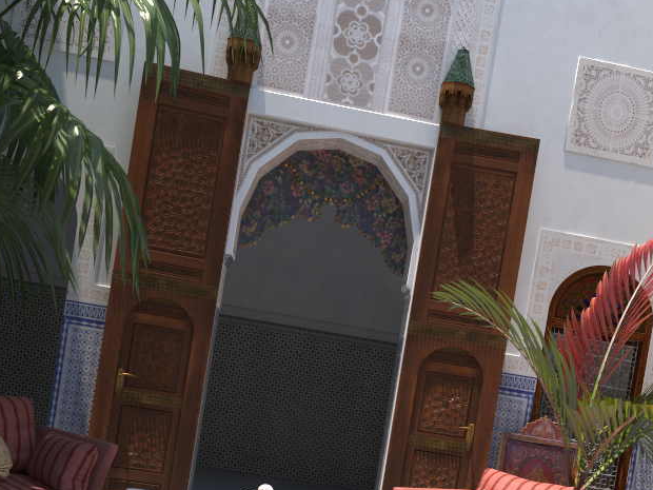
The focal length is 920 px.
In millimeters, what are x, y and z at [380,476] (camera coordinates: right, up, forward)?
(310, -1336, 5237)

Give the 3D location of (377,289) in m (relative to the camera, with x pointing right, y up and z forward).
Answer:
(0.45, -0.38, 8.13)

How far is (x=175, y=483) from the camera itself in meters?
5.06

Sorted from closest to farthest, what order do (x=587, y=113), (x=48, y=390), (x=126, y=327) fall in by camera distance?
(x=126, y=327) → (x=587, y=113) → (x=48, y=390)

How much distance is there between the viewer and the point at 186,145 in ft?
17.4

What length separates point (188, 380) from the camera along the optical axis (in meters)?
5.14

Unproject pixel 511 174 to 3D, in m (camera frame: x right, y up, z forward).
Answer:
(1.05, 0.40, 5.36)

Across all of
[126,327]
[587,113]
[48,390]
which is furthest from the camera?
[48,390]

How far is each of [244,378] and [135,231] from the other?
12.6 ft

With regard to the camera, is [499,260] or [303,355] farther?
[303,355]

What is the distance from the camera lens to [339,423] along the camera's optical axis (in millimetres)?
7954

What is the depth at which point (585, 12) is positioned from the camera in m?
5.63

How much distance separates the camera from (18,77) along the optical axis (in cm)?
385

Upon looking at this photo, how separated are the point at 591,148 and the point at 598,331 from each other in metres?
1.43

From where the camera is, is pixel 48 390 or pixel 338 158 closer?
pixel 338 158

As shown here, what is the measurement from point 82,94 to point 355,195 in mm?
1614

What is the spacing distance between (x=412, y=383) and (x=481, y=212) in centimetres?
105

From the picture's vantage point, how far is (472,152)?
539 cm

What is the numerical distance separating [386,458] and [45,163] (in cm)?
244

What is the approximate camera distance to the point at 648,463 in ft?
17.3

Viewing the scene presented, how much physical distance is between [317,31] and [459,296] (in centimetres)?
175

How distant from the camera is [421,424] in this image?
5.17 meters

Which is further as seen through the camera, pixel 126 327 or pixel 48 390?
pixel 48 390
